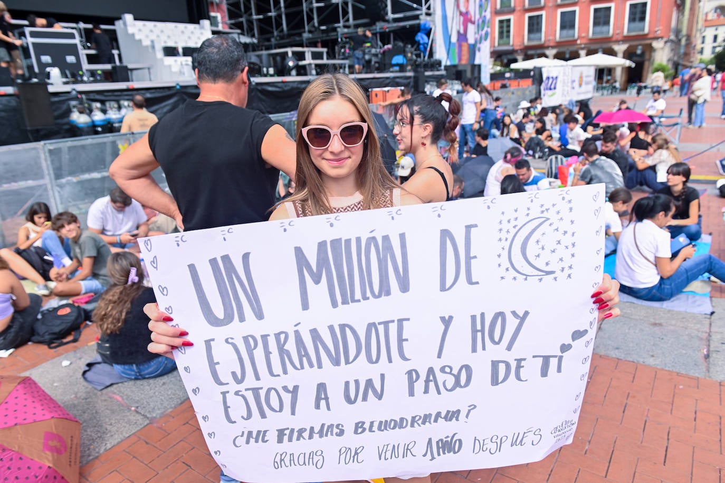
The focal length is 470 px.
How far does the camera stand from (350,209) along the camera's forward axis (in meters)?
1.67

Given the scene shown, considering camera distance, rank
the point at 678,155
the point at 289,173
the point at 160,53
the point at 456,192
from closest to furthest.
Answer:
1. the point at 289,173
2. the point at 456,192
3. the point at 678,155
4. the point at 160,53

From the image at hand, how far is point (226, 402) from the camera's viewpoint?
164 centimetres

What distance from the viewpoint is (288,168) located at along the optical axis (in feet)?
6.17

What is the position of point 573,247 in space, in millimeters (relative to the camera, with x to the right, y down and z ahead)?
(704, 18, 1563)

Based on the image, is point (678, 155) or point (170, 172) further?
point (678, 155)

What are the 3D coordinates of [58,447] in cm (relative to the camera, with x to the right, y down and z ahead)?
(-153, 104, 237)

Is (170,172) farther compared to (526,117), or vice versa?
(526,117)

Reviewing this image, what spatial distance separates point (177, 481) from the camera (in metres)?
2.47

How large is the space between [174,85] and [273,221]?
9867mm

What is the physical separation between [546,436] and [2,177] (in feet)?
23.3

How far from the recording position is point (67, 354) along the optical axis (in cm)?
391

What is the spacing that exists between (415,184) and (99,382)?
2743 millimetres

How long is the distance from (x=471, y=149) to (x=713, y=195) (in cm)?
487

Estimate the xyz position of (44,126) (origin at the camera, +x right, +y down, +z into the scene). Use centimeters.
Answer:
(-500, -180, 738)

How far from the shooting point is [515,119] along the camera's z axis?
16.0m

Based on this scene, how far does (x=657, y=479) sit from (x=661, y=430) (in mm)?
409

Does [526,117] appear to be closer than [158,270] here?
No

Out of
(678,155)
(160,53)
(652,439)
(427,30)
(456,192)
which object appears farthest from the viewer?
(427,30)

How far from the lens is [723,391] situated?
2918 millimetres

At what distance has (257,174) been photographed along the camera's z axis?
2.00 m

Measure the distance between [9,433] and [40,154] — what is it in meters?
5.45

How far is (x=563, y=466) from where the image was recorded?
241cm
